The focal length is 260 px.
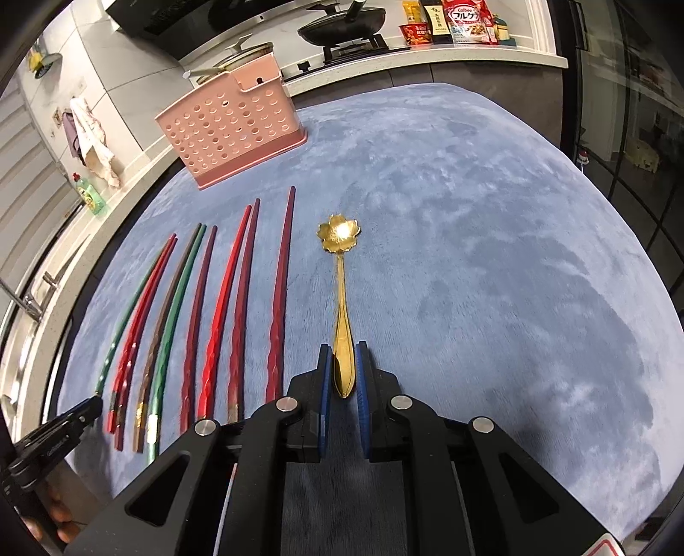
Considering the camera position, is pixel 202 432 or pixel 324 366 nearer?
pixel 202 432

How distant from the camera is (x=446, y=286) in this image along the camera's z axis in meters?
0.133

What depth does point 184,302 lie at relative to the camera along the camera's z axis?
19.3cm

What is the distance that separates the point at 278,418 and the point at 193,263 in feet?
0.676

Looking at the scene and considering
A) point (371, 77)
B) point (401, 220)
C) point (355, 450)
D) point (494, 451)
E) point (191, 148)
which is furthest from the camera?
point (371, 77)

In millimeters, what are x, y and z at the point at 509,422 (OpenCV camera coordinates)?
(70, 57, 85)

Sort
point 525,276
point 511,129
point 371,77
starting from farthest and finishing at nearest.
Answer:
point 371,77 > point 511,129 > point 525,276

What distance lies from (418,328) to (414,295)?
0.064 ft

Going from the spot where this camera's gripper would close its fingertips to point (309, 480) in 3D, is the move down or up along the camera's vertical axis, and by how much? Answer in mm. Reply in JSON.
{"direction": "down", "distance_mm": 50}

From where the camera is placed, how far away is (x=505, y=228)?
0.468ft

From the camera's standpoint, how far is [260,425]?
2.62 inches

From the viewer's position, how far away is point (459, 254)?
5.60 inches

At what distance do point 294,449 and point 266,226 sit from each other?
0.616ft

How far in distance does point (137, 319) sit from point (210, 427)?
0.212 m

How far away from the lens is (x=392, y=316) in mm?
134

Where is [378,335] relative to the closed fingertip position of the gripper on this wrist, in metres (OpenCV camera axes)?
(0.016, -0.013, 0.000)

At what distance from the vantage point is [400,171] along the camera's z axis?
0.209 meters

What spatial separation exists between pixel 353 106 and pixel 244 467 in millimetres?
496

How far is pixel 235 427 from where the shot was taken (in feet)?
0.232

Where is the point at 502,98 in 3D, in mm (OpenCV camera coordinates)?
(489, -586, 552)

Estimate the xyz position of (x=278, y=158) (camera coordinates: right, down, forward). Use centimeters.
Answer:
(-8.6, -16.9, 31.2)

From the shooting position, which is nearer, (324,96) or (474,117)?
(474,117)

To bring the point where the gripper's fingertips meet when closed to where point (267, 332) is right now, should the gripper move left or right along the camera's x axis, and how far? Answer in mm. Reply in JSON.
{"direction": "left", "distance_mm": 46}

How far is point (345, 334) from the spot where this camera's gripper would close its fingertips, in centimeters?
1.3

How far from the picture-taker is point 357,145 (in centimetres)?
26.6

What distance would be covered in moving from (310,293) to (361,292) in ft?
0.104

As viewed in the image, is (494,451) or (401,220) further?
(401,220)
